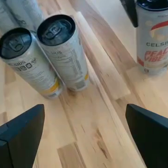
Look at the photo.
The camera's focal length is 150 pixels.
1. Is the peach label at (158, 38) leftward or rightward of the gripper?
Right.
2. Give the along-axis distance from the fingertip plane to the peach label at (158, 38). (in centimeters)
11.7 cm.
